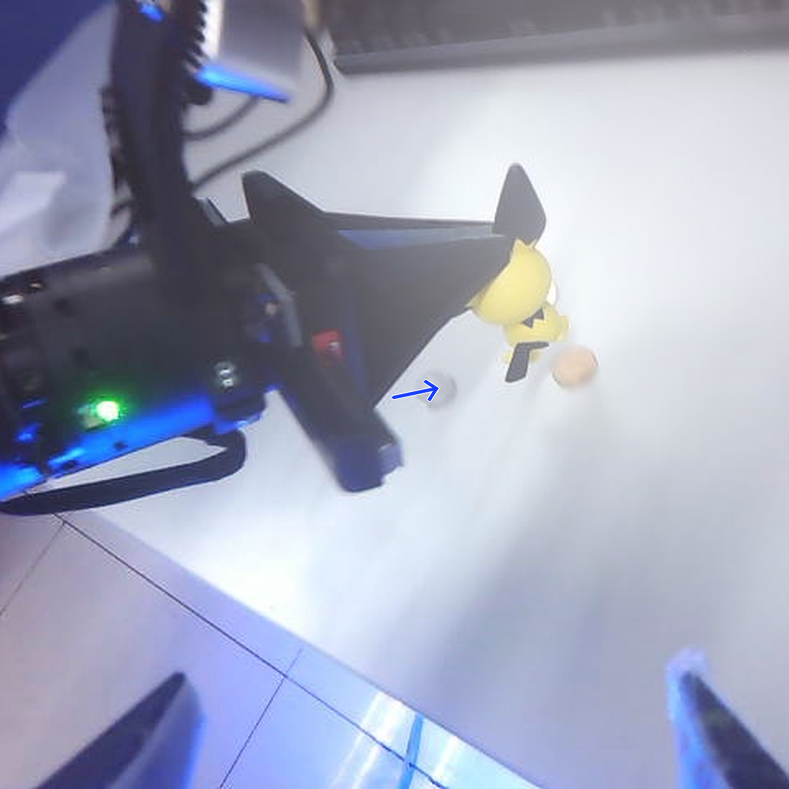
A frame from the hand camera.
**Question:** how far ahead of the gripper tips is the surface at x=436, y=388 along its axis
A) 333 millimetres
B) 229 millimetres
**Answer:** B) 229 millimetres

